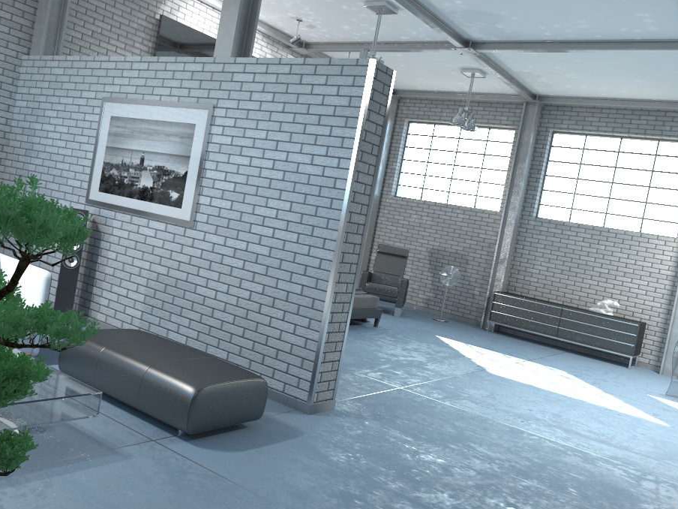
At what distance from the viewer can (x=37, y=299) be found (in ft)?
15.1

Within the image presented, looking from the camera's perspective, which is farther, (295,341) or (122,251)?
(122,251)

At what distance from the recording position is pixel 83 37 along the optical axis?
24.9 ft

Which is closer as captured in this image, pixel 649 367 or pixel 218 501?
pixel 218 501

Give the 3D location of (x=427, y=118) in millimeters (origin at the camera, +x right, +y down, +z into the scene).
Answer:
(1653, -2542, 12505)

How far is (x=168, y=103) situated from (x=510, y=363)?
17.1 ft

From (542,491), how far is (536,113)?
8236 millimetres

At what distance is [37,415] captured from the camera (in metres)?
3.21

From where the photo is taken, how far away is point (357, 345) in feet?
25.0

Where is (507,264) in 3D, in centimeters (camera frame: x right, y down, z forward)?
(282, 17, 1120)

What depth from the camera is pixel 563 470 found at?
177 inches

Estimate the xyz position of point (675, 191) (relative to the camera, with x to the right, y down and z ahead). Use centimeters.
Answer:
(514, -96, 1026)

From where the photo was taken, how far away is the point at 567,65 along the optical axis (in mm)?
9122

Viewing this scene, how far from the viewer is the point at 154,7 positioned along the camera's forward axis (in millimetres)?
8310

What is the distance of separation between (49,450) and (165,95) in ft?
11.1

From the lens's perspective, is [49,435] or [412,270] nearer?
[49,435]

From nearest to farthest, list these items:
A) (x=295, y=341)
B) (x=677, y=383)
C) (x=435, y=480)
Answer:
(x=435, y=480) < (x=295, y=341) < (x=677, y=383)

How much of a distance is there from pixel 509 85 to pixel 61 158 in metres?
6.79

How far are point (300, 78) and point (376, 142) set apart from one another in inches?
29.7

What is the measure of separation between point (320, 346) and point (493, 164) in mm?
8153

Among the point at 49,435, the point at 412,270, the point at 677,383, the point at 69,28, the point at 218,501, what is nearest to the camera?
the point at 218,501

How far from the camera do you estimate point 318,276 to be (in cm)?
469

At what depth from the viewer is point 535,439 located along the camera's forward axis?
16.8 ft
